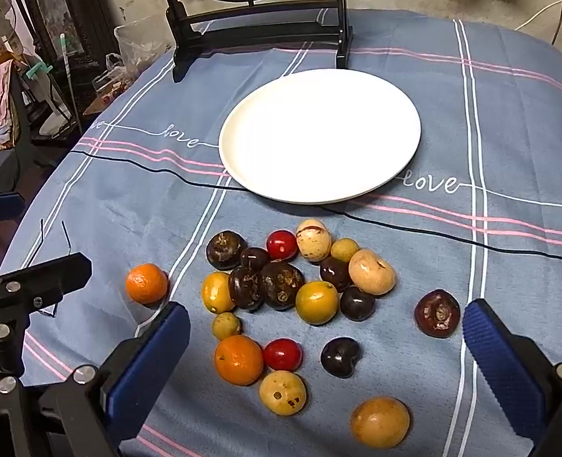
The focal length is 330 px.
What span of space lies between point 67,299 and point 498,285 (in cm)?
50.9

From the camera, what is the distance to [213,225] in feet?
1.278

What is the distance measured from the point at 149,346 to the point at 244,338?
19.5 cm

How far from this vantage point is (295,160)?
1.337ft

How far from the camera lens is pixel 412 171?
36.4 centimetres

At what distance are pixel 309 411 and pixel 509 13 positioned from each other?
1.286m

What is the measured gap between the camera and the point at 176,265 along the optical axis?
1.196ft

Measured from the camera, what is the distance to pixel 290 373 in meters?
0.254

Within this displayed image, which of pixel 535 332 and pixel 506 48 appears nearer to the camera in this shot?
pixel 535 332

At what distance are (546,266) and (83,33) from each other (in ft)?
6.211

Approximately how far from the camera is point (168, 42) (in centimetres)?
119.7

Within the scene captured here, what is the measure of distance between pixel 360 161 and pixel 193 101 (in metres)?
0.328

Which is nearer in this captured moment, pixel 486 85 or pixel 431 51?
pixel 486 85

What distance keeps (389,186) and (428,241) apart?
0.083m

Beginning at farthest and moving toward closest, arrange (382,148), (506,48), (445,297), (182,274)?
(506,48)
(382,148)
(182,274)
(445,297)

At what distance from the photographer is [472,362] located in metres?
0.238

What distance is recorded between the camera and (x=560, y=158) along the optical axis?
307 mm

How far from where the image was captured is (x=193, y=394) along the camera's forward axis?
27.5 cm

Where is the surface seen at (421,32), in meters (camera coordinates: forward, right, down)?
(0.518, 0.264, -0.384)

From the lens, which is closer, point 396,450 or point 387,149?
point 396,450

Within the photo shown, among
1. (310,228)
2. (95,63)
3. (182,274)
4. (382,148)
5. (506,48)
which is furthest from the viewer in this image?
(95,63)

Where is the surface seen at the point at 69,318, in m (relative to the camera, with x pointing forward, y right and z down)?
(0.349, -0.276, 0.118)

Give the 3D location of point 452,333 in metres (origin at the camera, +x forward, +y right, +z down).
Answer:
(0.258, 0.152, 0.098)
